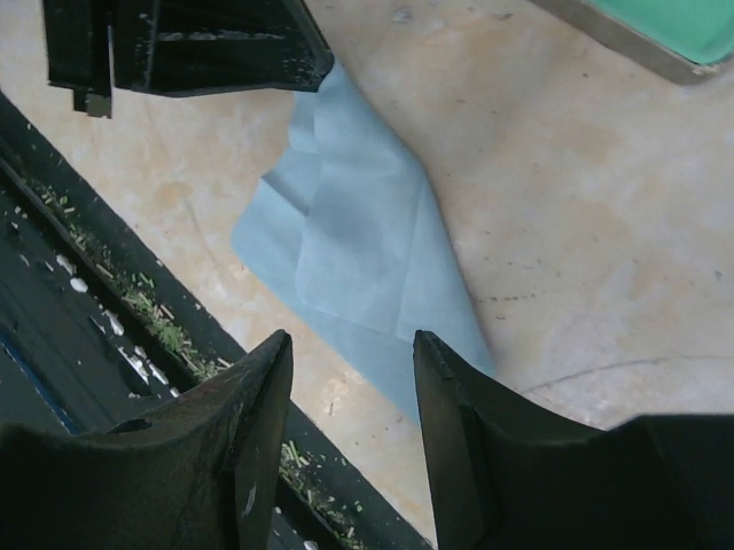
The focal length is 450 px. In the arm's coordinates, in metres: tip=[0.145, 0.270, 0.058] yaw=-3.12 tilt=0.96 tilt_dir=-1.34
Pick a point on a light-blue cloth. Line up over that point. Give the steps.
Light-blue cloth: at (340, 232)
Going straight down, the gripper lands at: (389, 331)
Error right in the image ≈ -0.023 m
Error up in the image ≈ 0.045 m
Image right, in the arm's axes = (cos(yaw), sin(yaw)) = (cos(-3.12), sin(-3.12)) = (-1.000, -0.022)
Image up, in the arm's axes = (-sin(yaw), cos(yaw)) = (0.022, -1.000)
Move = error right · image right + error up · image up = -0.023 · (-1.000, -0.022) + 0.045 · (0.022, -1.000) = (0.024, -0.044) m
Target = tip + move = (0.145, 0.270) + (0.024, -0.044) = (0.169, 0.226) m
Length of the move = √(0.024² + (-0.044)²) = 0.050 m
Lined up before the move (within 0.02 m)? 0.050 ≥ 0.02, so no
